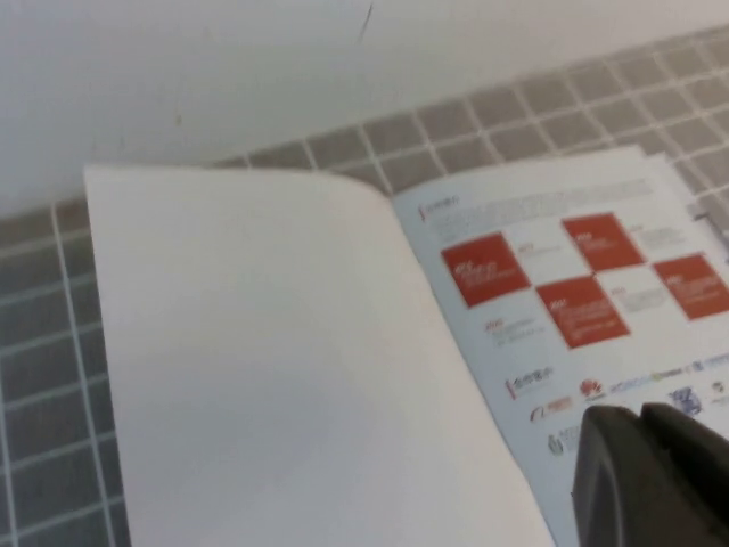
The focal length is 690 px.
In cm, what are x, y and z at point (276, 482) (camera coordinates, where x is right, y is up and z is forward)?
(-4.3, -10.2, 35.4)

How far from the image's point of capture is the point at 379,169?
57.7cm

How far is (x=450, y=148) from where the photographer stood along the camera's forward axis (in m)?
0.599

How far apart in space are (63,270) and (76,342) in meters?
0.065

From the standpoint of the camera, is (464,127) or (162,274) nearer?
(162,274)

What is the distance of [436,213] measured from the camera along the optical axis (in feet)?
1.706

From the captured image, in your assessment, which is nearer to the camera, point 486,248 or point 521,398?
point 521,398

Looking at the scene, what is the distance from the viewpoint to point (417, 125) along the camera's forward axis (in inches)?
24.16

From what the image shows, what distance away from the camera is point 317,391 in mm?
396

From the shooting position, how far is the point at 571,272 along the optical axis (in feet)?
1.605

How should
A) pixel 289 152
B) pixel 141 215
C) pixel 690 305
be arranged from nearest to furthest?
1. pixel 141 215
2. pixel 690 305
3. pixel 289 152

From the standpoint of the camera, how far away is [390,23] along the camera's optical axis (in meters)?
0.532

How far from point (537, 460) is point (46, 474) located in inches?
11.32

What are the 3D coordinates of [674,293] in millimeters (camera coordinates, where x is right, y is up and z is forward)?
(222, -7, 490)

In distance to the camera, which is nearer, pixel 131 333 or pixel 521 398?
pixel 131 333

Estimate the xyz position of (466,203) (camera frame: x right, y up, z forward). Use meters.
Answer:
(0.082, 0.061, 0.528)

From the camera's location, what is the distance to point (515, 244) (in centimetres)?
50.3

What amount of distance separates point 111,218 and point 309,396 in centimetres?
15.5

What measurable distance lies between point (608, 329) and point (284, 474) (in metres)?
0.238

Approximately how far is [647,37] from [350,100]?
32.0 centimetres

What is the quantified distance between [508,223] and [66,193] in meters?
0.337

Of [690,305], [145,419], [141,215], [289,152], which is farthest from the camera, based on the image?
[289,152]

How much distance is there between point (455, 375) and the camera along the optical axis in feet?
1.435
